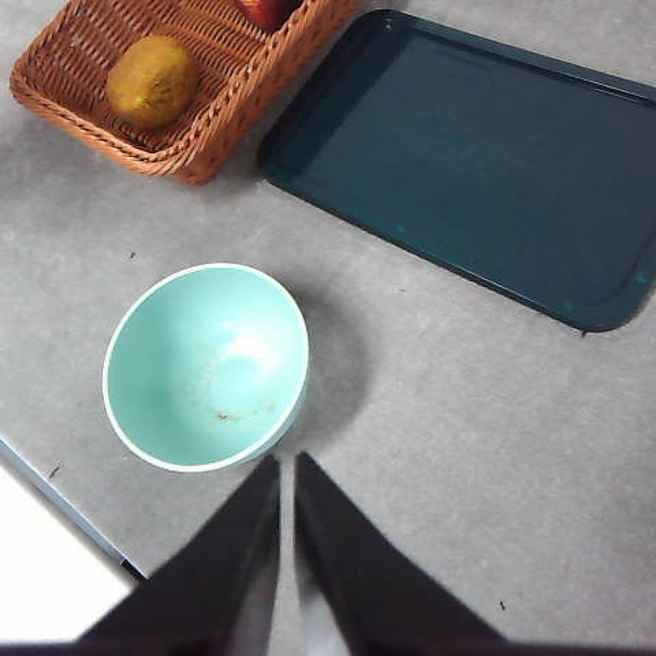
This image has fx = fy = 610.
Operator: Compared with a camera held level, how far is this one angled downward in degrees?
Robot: 65
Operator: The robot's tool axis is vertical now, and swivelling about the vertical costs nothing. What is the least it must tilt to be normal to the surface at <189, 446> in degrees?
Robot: 59
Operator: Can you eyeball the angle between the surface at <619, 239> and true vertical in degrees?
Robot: 90
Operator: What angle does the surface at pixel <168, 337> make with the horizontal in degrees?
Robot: 67
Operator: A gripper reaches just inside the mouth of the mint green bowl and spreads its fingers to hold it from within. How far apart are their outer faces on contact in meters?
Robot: 0.11
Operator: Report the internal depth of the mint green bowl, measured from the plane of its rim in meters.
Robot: 0.05
